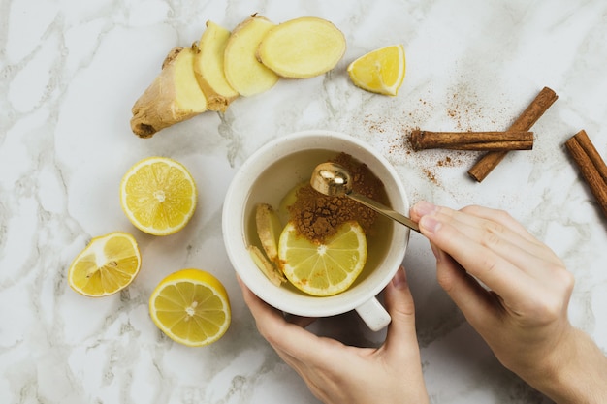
Distance of the spot at pixel (196, 176) from the lens?
563 millimetres
What's the camera's distance to the white ceramic mug @ (274, 186)?
525 millimetres
How far away does the cinnamon stick @ (472, 140) sit from the point where this was shot?
550 millimetres
please estimate depth for the sliced ginger piece @ (169, 96)
539 millimetres
How far do you reckon the sliced ginger piece @ (169, 96) is from the white ceramic mug @ (274, 186)?
92 millimetres
Between the cinnamon stick @ (472, 140) and the spot at pixel (397, 107), how far is it?
56 millimetres
